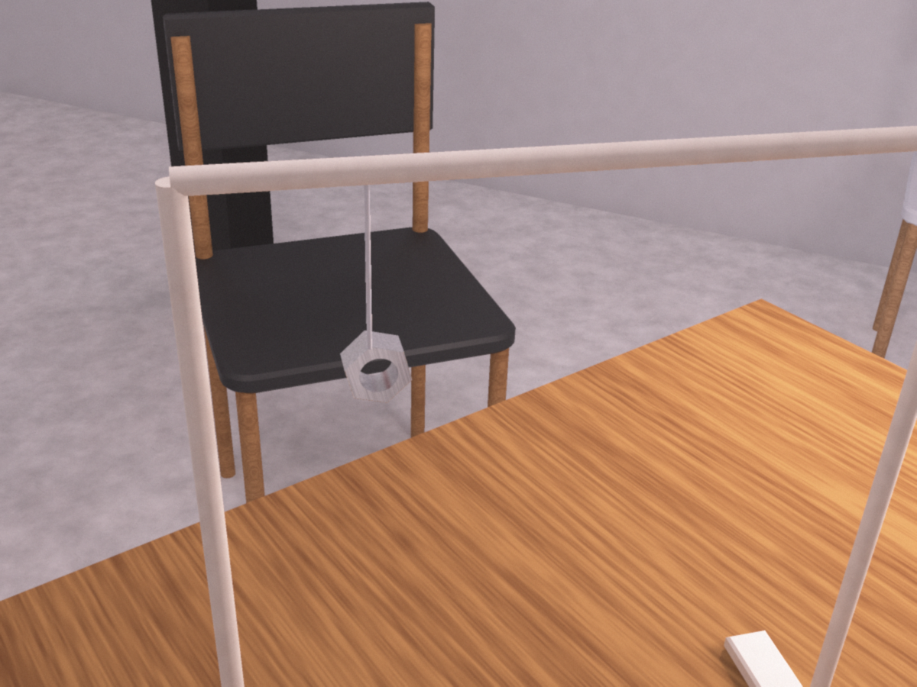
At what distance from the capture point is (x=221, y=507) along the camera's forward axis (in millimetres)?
425

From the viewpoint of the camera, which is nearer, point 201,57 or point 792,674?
point 792,674

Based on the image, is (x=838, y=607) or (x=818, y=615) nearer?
(x=838, y=607)

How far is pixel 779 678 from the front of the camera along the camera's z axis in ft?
2.149

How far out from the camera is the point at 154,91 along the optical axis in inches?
141.43

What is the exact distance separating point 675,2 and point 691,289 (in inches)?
30.96

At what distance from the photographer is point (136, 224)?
9.416 feet

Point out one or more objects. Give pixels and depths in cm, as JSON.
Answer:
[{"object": "nut", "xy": [380, 382], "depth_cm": 42.3}]

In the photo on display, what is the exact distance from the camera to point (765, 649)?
676mm

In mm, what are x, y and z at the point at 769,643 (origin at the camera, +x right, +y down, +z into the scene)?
(213, 206, 681)

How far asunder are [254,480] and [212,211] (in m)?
1.071

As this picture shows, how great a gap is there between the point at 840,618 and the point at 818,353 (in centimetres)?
52.5

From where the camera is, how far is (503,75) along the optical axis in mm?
2998

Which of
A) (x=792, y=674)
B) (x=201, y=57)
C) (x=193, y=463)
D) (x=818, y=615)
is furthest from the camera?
(x=201, y=57)

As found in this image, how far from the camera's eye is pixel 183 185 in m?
0.348

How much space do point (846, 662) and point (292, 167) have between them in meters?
0.543

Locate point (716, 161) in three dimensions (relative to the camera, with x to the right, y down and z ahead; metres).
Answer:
(0.103, -0.073, 0.397)

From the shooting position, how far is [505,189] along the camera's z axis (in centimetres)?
317.2
